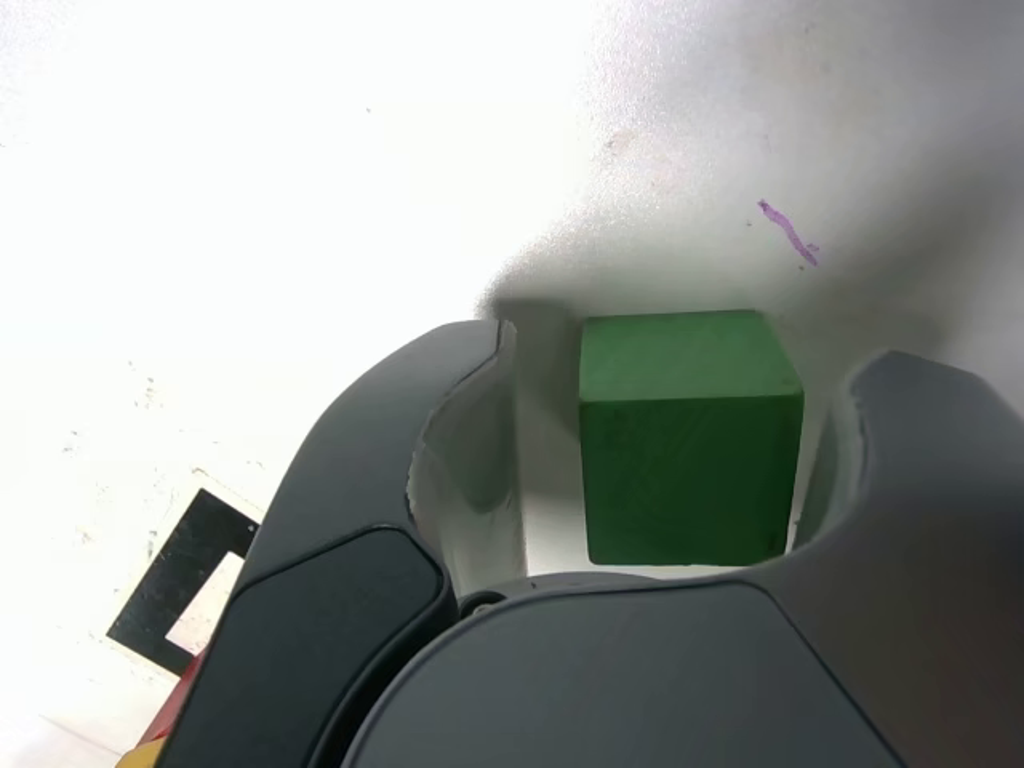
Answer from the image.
- distance camera to the green cube: 11.5 cm
- the green cube grip opening: 3.9 cm
